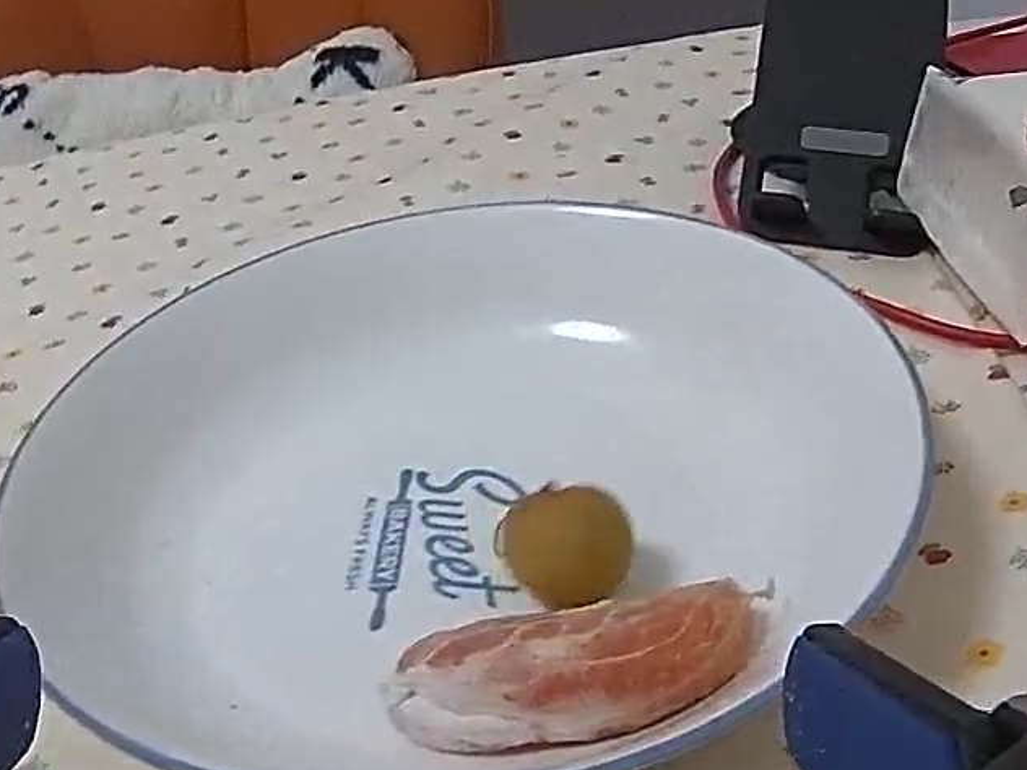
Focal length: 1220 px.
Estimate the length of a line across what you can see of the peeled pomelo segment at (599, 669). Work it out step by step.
Real span: about 7.0 cm
Edge pixels: (389, 705), (758, 643)
Span in the image = sqrt((758 - 389)^2 + (705 - 643)^2) = 374 px
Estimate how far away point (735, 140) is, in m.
0.444
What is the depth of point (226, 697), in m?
0.243
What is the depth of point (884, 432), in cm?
23.9
